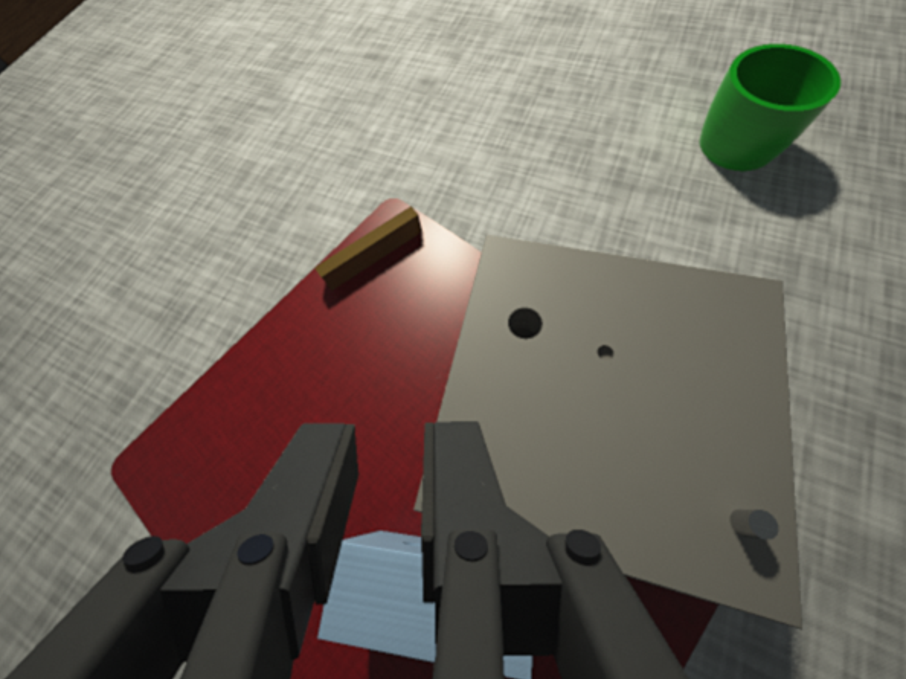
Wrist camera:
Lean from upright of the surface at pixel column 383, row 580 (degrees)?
90

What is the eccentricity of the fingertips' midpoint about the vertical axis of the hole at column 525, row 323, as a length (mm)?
81

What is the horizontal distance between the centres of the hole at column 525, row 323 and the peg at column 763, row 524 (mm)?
115

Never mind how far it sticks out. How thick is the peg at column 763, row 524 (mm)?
10

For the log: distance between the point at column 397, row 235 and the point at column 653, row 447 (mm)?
211

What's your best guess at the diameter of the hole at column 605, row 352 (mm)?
8

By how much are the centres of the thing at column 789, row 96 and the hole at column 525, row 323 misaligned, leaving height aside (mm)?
249

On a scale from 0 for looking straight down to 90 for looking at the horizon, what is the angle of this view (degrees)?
21

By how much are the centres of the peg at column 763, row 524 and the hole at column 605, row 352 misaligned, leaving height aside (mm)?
81

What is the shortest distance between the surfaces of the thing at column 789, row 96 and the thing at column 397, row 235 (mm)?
220

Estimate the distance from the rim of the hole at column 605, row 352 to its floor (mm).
4

